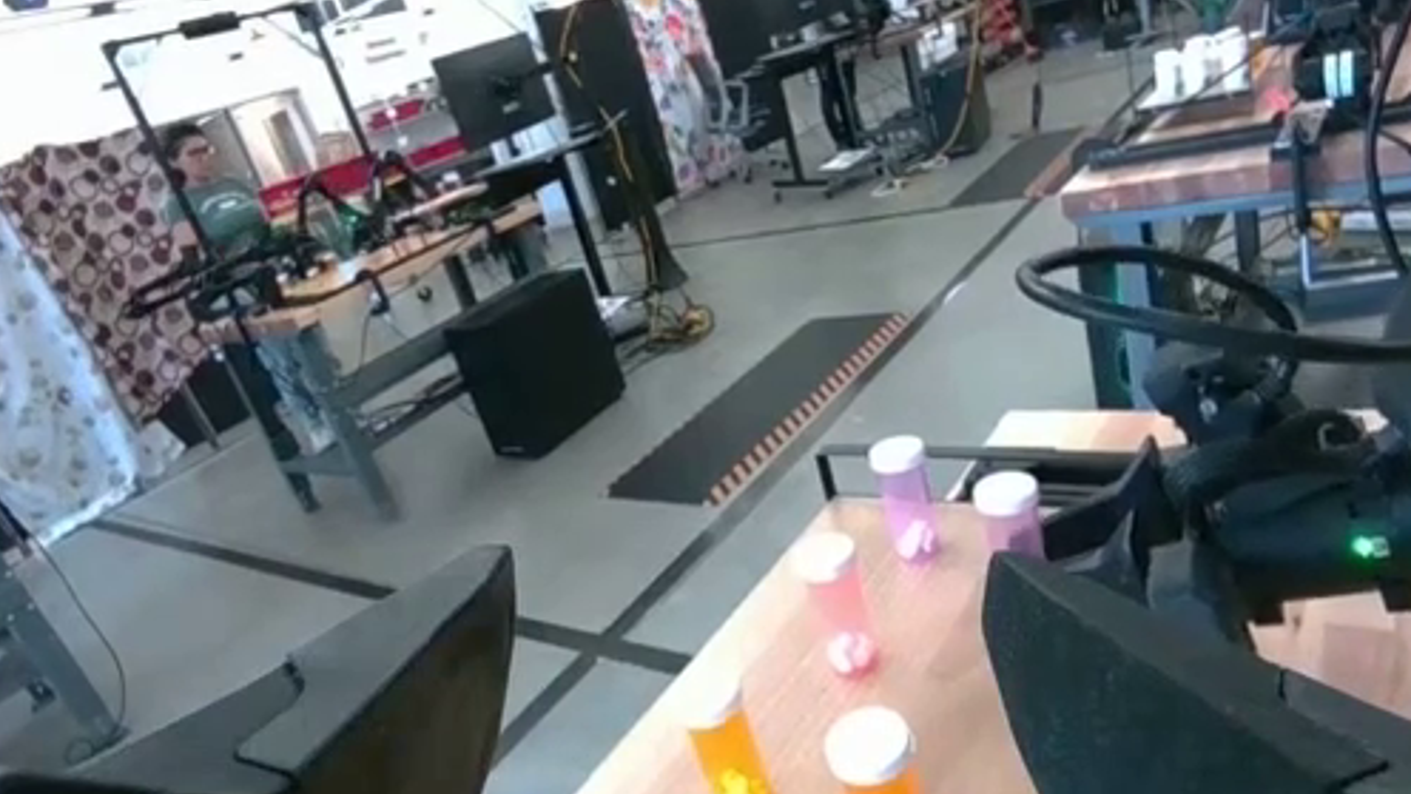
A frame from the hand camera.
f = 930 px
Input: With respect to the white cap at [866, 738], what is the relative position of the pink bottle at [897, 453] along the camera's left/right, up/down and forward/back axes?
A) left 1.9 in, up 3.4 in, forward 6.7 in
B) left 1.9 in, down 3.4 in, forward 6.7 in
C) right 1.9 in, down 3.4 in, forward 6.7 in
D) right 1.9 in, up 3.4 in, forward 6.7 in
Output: D) right 1.9 in, up 3.4 in, forward 6.7 in
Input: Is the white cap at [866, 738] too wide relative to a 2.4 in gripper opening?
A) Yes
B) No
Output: B) No
